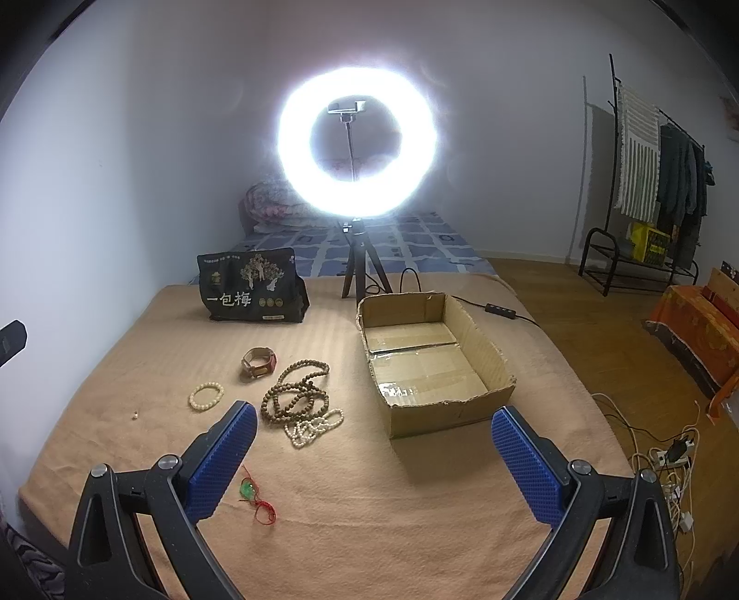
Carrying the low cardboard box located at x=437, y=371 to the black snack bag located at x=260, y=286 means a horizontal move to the left in the frame.
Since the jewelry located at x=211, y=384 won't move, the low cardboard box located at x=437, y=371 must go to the left in the image to meet it.
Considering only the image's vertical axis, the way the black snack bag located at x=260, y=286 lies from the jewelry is up.
